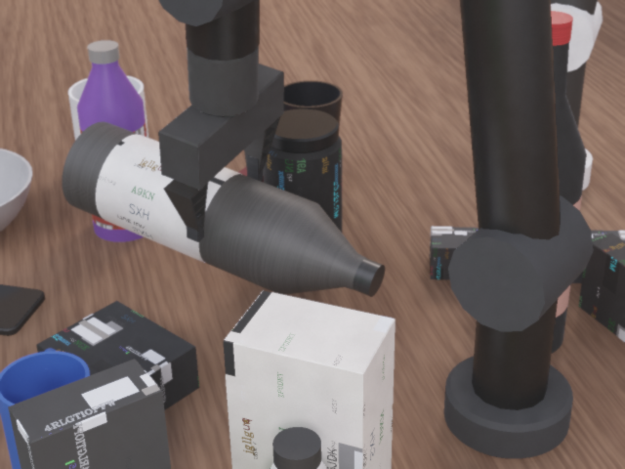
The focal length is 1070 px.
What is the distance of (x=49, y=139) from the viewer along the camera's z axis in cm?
135.1

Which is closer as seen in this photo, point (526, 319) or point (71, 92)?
point (526, 319)

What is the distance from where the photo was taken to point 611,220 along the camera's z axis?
1.154 metres

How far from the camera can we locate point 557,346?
37.68 inches

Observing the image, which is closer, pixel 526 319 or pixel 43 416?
pixel 43 416

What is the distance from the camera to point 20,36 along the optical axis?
65.69 inches

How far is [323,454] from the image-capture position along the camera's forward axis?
71.5 cm

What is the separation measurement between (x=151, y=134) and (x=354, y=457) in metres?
0.744

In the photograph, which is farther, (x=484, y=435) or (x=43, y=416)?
(x=484, y=435)

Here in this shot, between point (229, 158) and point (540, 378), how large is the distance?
31.1 cm

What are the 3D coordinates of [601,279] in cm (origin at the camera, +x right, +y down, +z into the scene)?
(26.2, 4.1, 97.5)

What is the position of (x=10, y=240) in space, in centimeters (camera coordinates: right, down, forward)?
(-32.1, 0.7, 113.9)

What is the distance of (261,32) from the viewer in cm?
166.5

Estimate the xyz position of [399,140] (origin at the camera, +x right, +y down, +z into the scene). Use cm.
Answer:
(10.9, -11.7, 133.1)

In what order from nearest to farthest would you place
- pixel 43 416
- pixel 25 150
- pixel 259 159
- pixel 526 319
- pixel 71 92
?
pixel 43 416 < pixel 526 319 < pixel 259 159 < pixel 71 92 < pixel 25 150

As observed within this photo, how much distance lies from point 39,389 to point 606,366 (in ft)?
1.579

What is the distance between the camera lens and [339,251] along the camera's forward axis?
3.030 ft

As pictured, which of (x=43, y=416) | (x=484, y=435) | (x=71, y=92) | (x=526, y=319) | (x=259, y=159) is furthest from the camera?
(x=71, y=92)

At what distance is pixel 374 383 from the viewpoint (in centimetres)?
69.7

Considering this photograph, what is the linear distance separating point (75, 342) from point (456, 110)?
68.0cm

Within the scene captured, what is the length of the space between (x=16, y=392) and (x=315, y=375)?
265 millimetres

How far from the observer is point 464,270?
2.570 ft

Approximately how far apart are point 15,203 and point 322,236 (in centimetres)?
36.4
